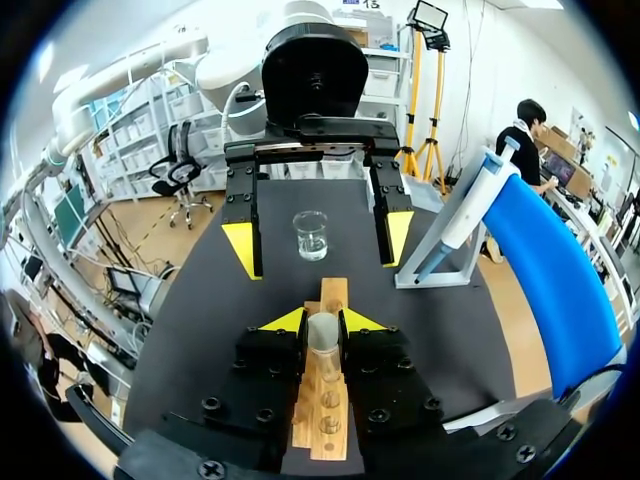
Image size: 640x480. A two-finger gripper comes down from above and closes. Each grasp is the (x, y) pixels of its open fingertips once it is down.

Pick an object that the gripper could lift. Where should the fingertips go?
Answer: [[290, 236], [332, 231]]

